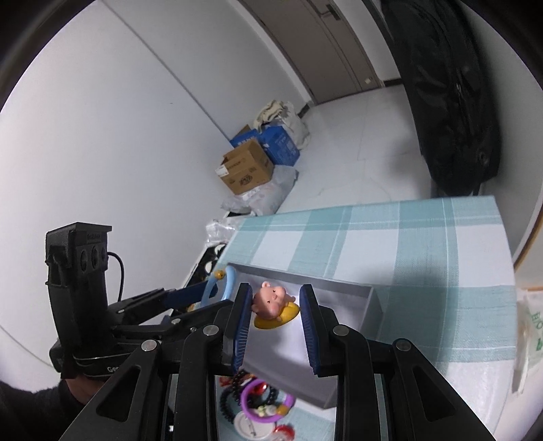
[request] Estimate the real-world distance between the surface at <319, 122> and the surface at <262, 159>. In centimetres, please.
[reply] 95.5
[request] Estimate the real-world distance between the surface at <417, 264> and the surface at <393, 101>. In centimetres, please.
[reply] 183.6
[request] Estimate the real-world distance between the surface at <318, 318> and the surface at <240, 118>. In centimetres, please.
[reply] 161.1
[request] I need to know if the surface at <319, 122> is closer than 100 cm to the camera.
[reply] no
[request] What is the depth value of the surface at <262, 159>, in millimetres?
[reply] 1143
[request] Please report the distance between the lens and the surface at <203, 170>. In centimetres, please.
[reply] 116.5
